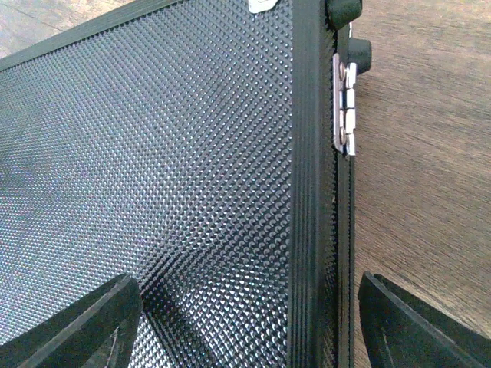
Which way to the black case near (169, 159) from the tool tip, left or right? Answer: left
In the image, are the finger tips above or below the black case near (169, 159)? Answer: below
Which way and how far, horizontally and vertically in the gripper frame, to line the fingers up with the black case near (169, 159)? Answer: left by 1.0 in / up by 1.5 in
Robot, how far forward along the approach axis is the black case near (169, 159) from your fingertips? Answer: ~0.8 in
